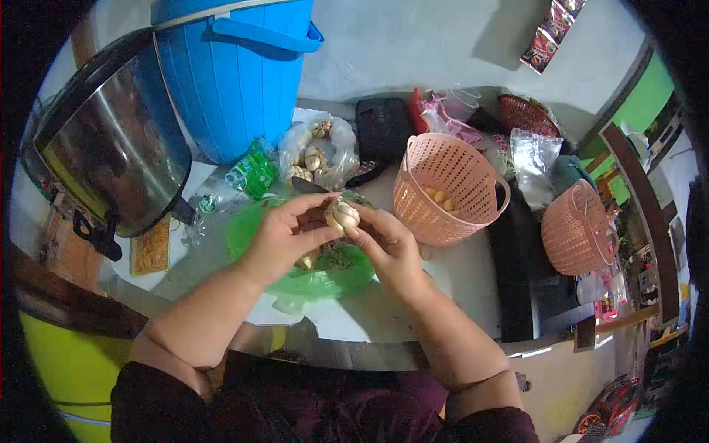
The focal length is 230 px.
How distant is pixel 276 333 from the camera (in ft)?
0.975

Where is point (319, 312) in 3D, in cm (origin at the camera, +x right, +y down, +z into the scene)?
(-5.5, 11.7, 31.5)

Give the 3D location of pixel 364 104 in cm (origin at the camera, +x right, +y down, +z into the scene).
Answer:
(1.6, -29.2, 46.0)

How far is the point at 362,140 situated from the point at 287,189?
0.198m

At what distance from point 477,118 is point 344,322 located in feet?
1.613

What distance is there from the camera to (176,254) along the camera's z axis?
30.4 centimetres

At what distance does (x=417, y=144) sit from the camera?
36.1 centimetres

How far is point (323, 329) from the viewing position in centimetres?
30.6

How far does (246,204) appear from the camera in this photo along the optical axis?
0.367 metres

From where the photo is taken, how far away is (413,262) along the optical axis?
266 mm

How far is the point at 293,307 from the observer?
31.3cm

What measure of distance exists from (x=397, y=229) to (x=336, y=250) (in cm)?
11.5

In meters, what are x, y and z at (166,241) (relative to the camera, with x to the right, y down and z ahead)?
(-0.327, 0.015, 0.285)

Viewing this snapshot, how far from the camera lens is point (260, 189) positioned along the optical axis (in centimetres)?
37.2

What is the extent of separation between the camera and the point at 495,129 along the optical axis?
0.402 metres
